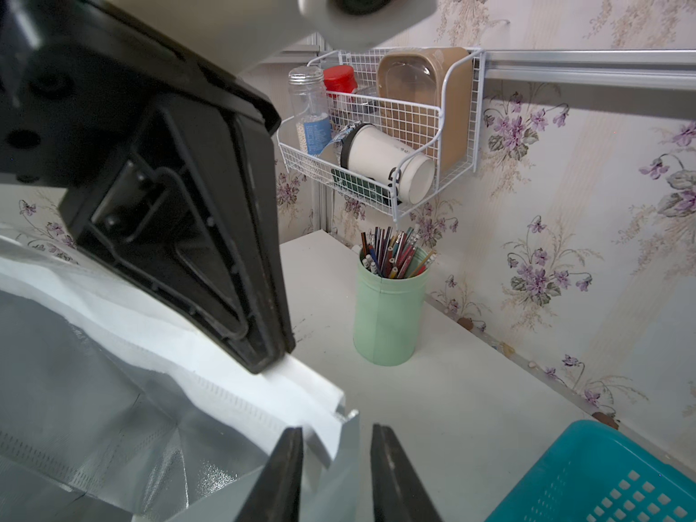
Prompt: What advance is still needed to bring the fingertips level with the turquoise basket at x=598, y=490? Round it. Use a full sentence.
Response: In the gripper's forward direction, the gap from the tips to the turquoise basket at x=598, y=490 measures 12 centimeters.

Prompt: What two moves in the plane perpendicular to the gripper's axis would put the TCP in line with the turquoise basket at x=598, y=490? Round it. Use a full sentence.
Response: The lateral and vertical move bringing the gripper in line with the turquoise basket at x=598, y=490 is 26 centimeters right and 23 centimeters down.

